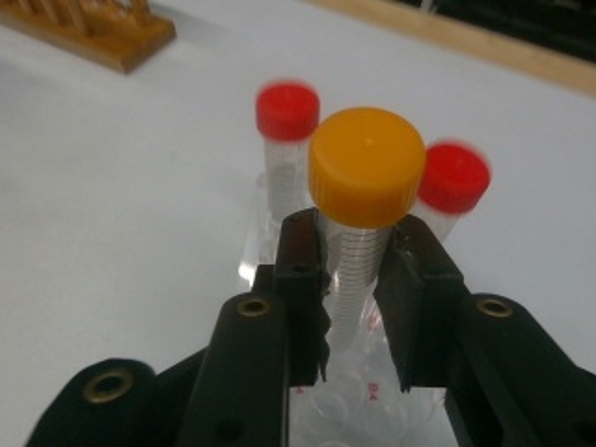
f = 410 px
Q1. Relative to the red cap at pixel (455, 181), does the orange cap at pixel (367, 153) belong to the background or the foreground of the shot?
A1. the foreground

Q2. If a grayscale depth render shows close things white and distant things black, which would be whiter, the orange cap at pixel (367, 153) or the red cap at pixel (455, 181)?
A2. the orange cap

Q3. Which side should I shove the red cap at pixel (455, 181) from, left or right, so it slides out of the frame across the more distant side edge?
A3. right

